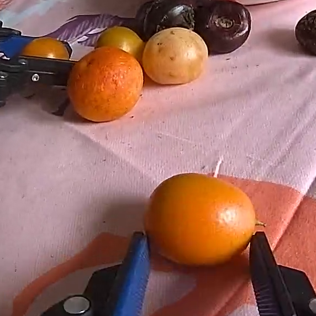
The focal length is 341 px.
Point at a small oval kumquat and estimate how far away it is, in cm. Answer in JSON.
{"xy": [201, 219], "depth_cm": 11.2}
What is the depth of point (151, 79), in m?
0.23
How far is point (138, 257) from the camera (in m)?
0.10
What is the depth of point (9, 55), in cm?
22.2
